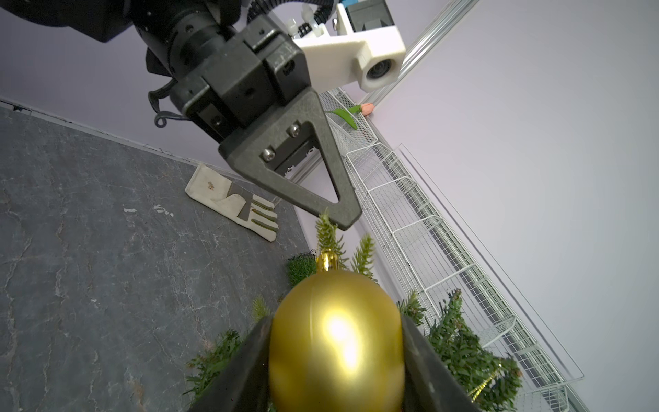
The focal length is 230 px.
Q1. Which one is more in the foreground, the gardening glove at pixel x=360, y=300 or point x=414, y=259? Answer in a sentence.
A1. I don't see the gardening glove anywhere in the frame.

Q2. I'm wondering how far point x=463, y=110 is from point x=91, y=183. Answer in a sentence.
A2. In the real scene, point x=91, y=183 and point x=463, y=110 are separated by 0.807 metres, point to point.

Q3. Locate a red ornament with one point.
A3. No red ornament in view, so I can't say.

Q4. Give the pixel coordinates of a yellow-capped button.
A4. I don't see a yellow-capped button.

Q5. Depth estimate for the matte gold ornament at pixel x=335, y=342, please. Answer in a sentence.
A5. The distance from the camera to the matte gold ornament at pixel x=335, y=342 comes out to 0.072 metres.

